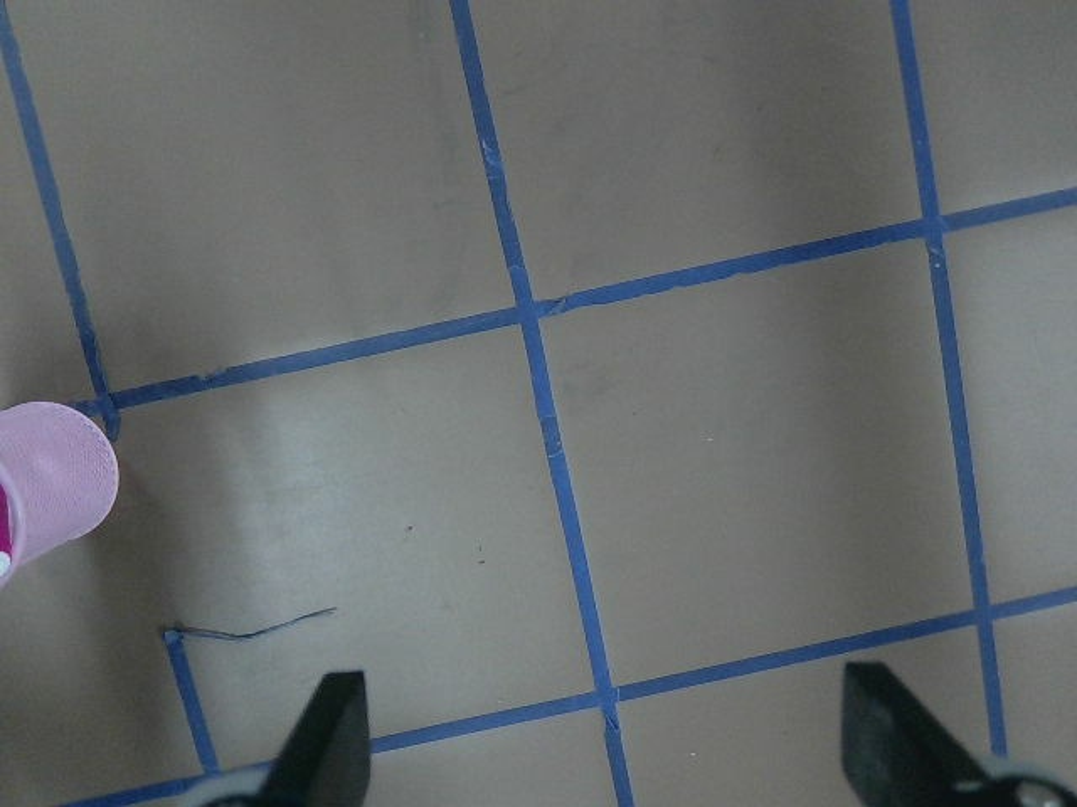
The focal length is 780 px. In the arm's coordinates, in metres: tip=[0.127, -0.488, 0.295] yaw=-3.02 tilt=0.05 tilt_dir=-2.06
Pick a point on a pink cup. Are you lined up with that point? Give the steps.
Pink cup: pixel (58, 461)
Going straight down, the gripper lands at: (550, 466)
Gap right in the picture ≈ -0.252 m
Gap up in the picture ≈ 0.018 m
Picture right, in the arm's axes = (cos(yaw), sin(yaw)) = (cos(-3.02), sin(-3.02)) = (-0.993, -0.121)
Picture up, in the arm's axes = (-sin(yaw), cos(yaw)) = (0.121, -0.993)
Move = gap right · picture right + gap up · picture up = -0.252 · (-0.993, -0.121) + 0.018 · (0.121, -0.993) = (0.252, 0.013) m
New position = tip + move = (0.127, -0.488) + (0.252, 0.013) = (0.379, -0.475) m
Length of the move = √(0.252² + 0.013²) = 0.252 m
Lined up (within 0.02 m)? 0.252 ≥ 0.02, so no
